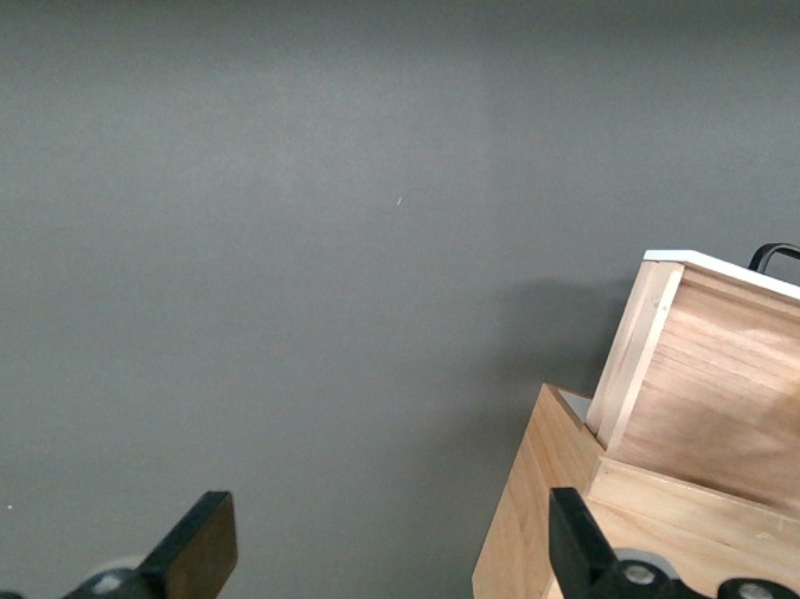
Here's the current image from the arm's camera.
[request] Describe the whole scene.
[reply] A light wooden box-like object with an open, tilted upper part stands at the lower right, with a white edge and a black handle on that part. The rest of the view is mostly a plain grey surface with a few tiny pale specks. Two dark gripper fingers reach in from the bottom edge.
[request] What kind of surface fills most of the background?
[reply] A plain grey surface
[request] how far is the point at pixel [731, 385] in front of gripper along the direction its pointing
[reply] 12.3 in
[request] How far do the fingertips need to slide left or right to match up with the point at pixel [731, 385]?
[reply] right 11.0 in
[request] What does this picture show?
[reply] It shows a robot gripper's dark fingers in front of a grey surface, with a light wooden box-like object that has a white edge and a black handle on the right.
